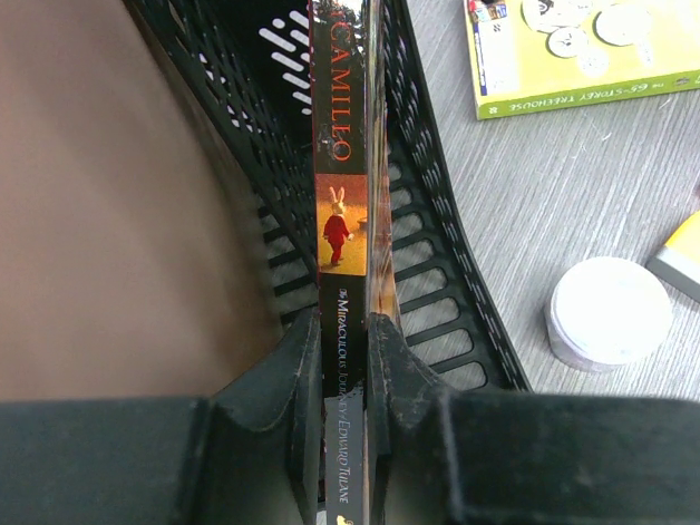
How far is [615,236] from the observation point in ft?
1.075

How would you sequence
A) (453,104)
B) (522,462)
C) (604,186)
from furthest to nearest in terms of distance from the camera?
(453,104) → (604,186) → (522,462)

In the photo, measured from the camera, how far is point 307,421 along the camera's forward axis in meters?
0.087

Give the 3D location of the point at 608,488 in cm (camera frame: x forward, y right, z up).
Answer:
(3.0, 1.6, -1.4)

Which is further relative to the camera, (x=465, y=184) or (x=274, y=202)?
(x=465, y=184)

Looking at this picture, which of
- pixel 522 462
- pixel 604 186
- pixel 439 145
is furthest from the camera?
pixel 604 186

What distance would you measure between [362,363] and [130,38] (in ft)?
0.425

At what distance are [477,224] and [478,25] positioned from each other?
16.2cm

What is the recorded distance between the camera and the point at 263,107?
0.303 m

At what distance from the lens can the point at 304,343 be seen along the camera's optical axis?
113mm

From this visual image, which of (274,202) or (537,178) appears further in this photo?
(537,178)

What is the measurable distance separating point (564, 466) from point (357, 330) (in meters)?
0.094

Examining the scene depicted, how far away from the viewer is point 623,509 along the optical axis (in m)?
0.029

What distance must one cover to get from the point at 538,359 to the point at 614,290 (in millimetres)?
69

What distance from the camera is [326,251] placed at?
0.392 ft

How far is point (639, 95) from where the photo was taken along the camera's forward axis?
1.154ft

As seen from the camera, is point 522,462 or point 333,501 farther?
point 333,501

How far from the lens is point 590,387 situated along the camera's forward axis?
302 millimetres

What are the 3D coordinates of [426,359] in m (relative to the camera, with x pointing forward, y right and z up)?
(0.331, 0.053, -0.067)

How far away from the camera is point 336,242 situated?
0.388ft

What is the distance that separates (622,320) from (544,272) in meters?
0.073

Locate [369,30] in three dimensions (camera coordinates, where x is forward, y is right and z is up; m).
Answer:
(0.101, 0.004, 0.049)

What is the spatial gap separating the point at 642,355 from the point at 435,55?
0.947ft
